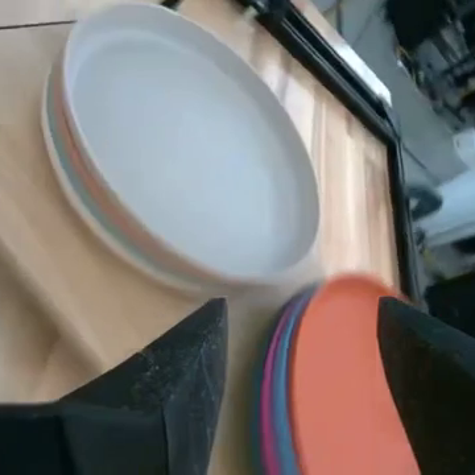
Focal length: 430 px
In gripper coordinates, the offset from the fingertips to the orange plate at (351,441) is 1.6in right, 6.1in down and 4.3in forward.
